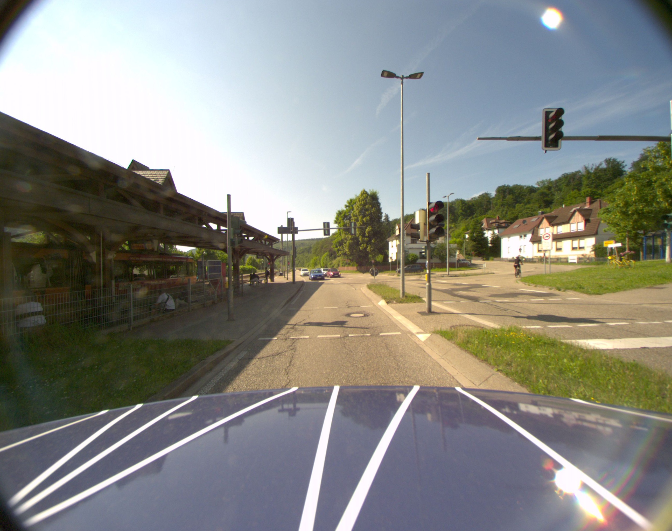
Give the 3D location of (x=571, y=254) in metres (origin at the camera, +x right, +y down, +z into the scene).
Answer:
(42.75, -2.50, 43.08)

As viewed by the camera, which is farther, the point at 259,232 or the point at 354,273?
the point at 354,273

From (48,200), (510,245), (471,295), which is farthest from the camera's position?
(510,245)

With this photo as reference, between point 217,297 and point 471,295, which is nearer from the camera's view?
point 217,297

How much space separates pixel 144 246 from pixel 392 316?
33.1ft

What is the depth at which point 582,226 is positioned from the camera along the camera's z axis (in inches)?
1626

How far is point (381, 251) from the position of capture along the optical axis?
47.8m

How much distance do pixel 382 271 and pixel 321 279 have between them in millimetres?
19802

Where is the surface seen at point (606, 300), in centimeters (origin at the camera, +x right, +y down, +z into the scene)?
(1104, 131, 968)

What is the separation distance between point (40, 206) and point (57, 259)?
12744 millimetres

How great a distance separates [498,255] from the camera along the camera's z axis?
7181 cm

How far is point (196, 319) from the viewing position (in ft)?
27.2

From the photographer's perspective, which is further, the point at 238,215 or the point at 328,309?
the point at 238,215

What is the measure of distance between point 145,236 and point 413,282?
20593mm

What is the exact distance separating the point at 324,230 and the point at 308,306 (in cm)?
1460

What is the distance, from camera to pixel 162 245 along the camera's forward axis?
11.7 m

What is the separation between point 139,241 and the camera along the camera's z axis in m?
9.56

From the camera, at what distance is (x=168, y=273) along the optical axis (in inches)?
843

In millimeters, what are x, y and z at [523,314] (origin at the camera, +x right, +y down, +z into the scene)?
(6097, 1528, 7749)

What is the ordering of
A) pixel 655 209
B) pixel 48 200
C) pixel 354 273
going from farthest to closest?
pixel 354 273, pixel 655 209, pixel 48 200

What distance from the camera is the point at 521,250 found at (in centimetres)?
5114

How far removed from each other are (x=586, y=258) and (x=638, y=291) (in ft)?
138

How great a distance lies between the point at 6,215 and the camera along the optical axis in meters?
4.53
